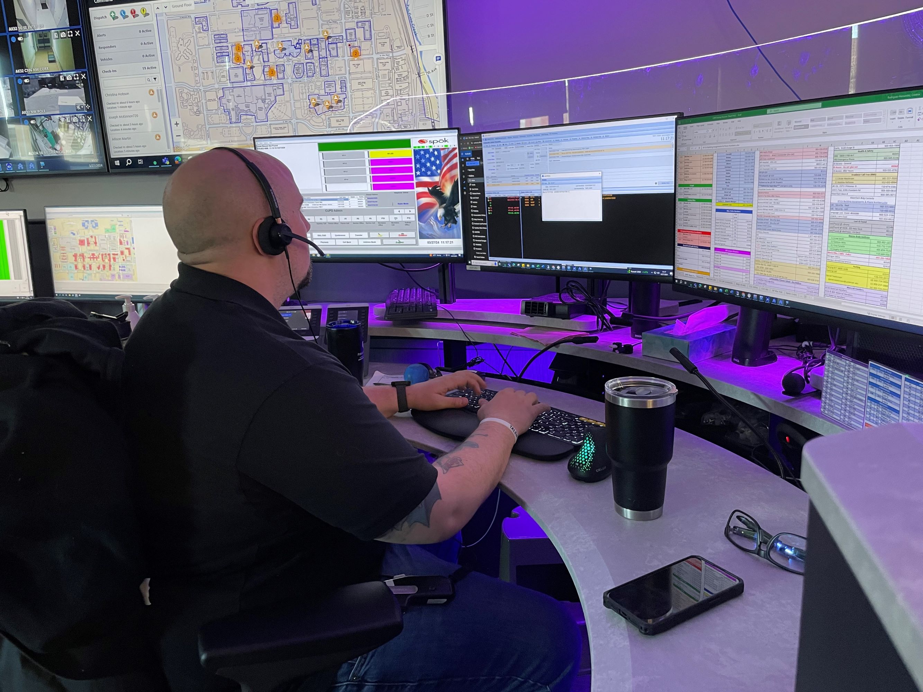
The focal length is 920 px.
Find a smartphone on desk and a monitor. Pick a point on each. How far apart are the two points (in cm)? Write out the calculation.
Smartphone on desk: pixel (673, 594), depth ≈ 113.4 cm
Monitor: pixel (572, 199), depth ≈ 205.2 cm
Offset across the image ≈ 63.5 cm
Depth offset = 205.2 - 113.4 = 91.8 cm
Distance = √(offset across the image² + depth offset²) = √(63.5² + 91.8²) = 111.6 cm
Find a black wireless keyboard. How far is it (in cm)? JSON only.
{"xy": [544, 421], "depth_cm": 169.2}
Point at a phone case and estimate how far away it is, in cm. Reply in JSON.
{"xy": [682, 615], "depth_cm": 110.1}
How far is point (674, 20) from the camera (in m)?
2.251
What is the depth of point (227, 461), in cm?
123.9
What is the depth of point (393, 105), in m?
2.577
